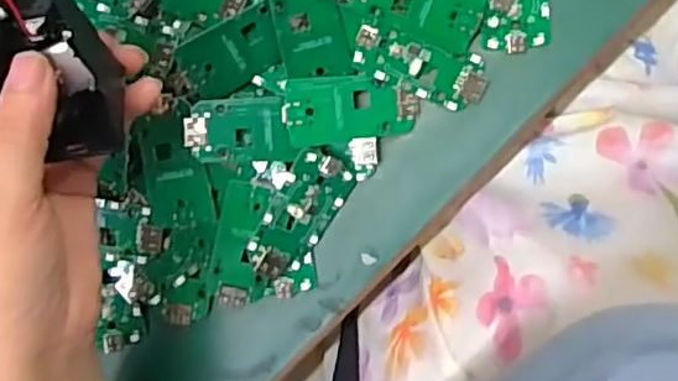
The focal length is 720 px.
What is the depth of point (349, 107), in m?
0.341
